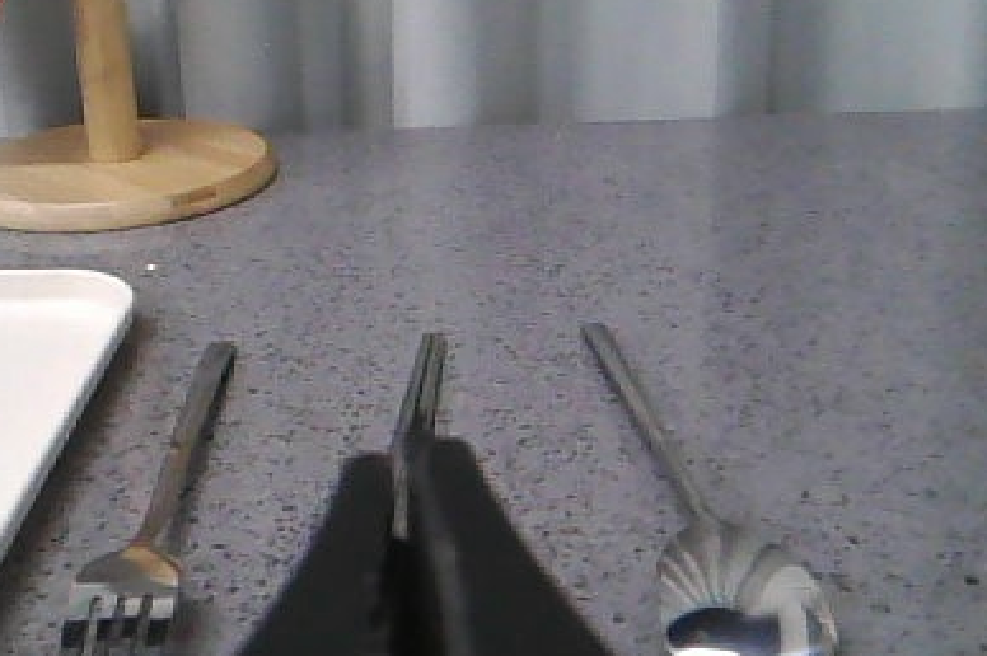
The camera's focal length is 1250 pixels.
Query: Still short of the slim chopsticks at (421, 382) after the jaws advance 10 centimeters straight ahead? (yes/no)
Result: Yes.
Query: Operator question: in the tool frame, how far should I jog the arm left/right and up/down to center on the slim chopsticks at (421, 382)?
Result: Right: 0.6 centimeters and down: 11.8 centimeters.
